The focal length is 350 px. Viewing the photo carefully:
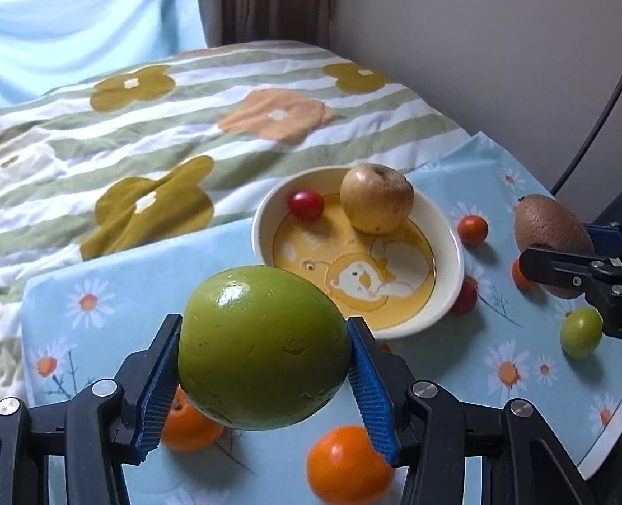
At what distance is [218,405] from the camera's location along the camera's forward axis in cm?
8.3

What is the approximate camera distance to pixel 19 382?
1.152ft

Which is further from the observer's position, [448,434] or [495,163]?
[495,163]

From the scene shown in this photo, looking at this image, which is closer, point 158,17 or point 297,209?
point 297,209

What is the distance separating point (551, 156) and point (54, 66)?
1.760m

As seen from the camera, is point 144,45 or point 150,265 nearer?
point 150,265

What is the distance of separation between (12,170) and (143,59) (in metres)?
0.846

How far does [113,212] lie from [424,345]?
1.854ft

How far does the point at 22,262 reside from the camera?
1.544ft

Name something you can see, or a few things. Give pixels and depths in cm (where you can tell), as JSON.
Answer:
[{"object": "small green fruit", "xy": [581, 333]}, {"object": "green apple", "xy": [263, 348], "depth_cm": 8.3}]

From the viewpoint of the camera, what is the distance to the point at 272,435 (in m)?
0.227

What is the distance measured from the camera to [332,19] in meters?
1.262

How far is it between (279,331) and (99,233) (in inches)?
22.95

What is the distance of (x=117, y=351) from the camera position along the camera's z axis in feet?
0.800

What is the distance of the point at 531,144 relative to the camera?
82.2 cm

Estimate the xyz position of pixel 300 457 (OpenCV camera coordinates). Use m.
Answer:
(-0.003, 0.149, 0.218)

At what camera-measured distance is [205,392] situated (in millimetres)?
83

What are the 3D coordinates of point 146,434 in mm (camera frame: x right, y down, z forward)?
(-35, 42, 63)
